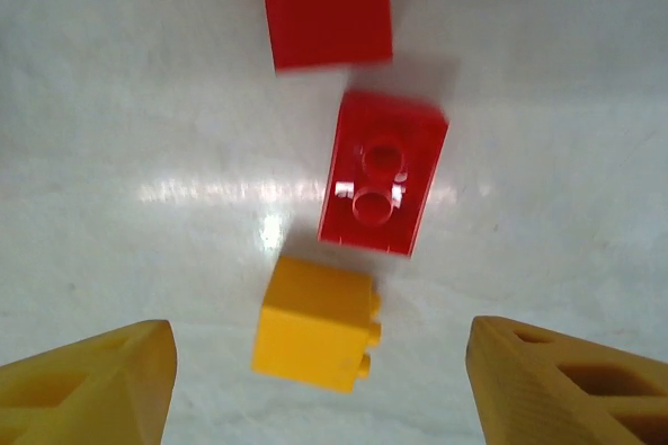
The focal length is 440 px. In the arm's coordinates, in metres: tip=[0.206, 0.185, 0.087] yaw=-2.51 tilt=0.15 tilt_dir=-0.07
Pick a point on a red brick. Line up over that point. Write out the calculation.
Red brick: at (384, 174)
Where the gripper would land: (337, 221)
Gap right in the picture ≈ 0.014 m
Gap up in the picture ≈ 0.017 m
Picture right, in the arm's axes = (cos(yaw), sin(yaw)) = (cos(-2.51), sin(-2.51)) = (-0.807, -0.590)
Picture up, in the arm's axes = (-sin(yaw), cos(yaw)) = (0.590, -0.807)
Move = gap right × picture right + gap up × picture up = 0.014 × (-0.807, -0.590) + 0.017 × (0.590, -0.807) = (-0.001, -0.022) m
Target = tip + move = (0.206, 0.185) + (-0.001, -0.022) = (0.205, 0.163) m
Distance to move = √((-0.001)² + (-0.022)²) = 0.022 m
Lined up before moving (within 0.02 m)? 0.022 ≥ 0.02, so no
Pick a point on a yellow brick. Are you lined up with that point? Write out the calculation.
Yellow brick: at (315, 325)
Where the gripper would land: (337, 221)
Gap right in the picture ≈ -0.007 m
Gap up in the picture ≈ -0.035 m
Picture right, in the arm's axes = (cos(yaw), sin(yaw)) = (cos(-2.51), sin(-2.51)) = (-0.807, -0.590)
Picture up, in the arm's axes = (-sin(yaw), cos(yaw)) = (0.590, -0.807)
Move = gap right × picture right + gap up × picture up = -0.007 × (-0.807, -0.590) + (-0.035) × (0.590, -0.807) = (-0.015, 0.032) m
Target = tip + move = (0.206, 0.185) + (-0.015, 0.032) = (0.191, 0.217) m
Distance to move = √((-0.015)² + 0.032²) = 0.035 m
Lined up (within 0.02 m)? 0.035 ≥ 0.02, so no
